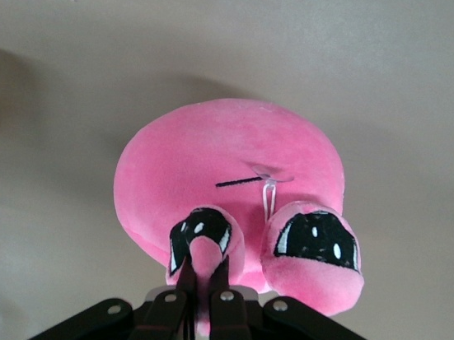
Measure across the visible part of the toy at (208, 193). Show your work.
Actual size ≈ 15.2 cm
Edges: (114, 178), (341, 216)
Size in pixels = √((341 − 114)² + (216 − 178)²) = 230 px
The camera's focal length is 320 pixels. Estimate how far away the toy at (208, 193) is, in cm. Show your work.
Depth = focal length × actual size ÷ size in pixels = 320 × 15.2 ÷ 230 = 21.1 cm
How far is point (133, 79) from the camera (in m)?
0.44
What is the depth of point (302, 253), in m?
0.17
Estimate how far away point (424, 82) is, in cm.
40.6
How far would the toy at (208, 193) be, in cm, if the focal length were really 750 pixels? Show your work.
Depth = focal length × actual size ÷ size in pixels = 750 × 15.2 ÷ 230 = 49.6 cm
